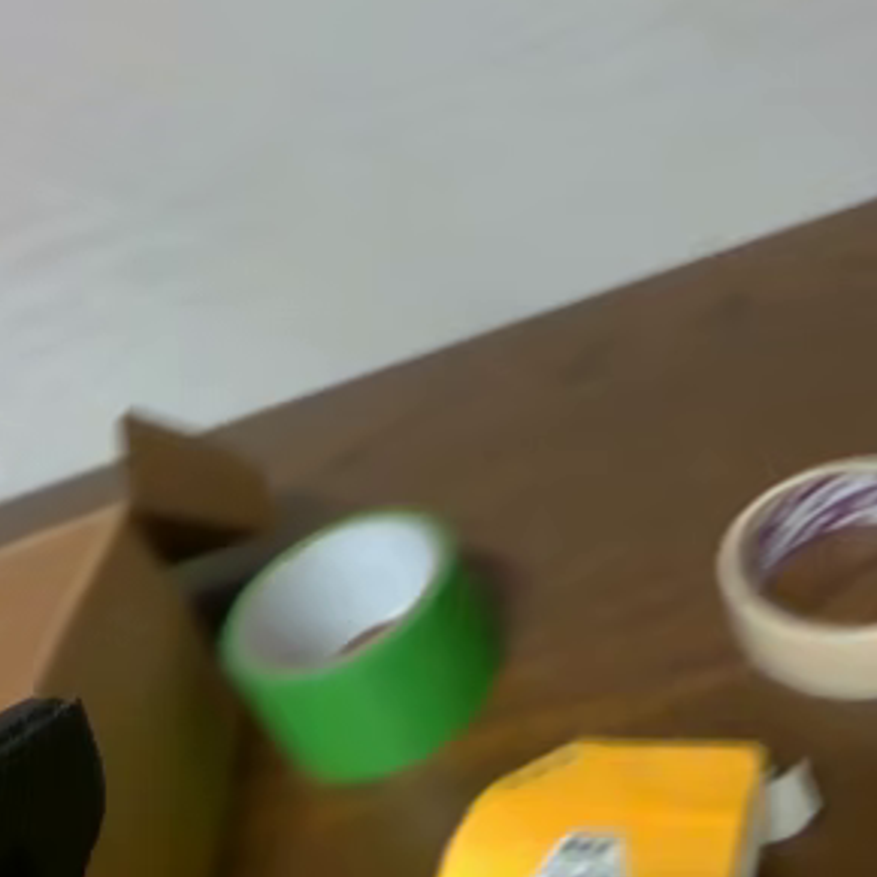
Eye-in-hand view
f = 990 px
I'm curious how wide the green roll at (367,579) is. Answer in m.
0.084 m.

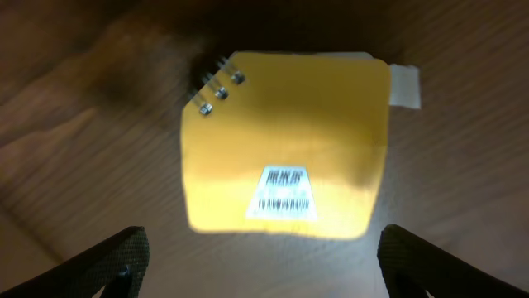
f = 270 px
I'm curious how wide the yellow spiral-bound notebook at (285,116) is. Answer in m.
0.079 m.

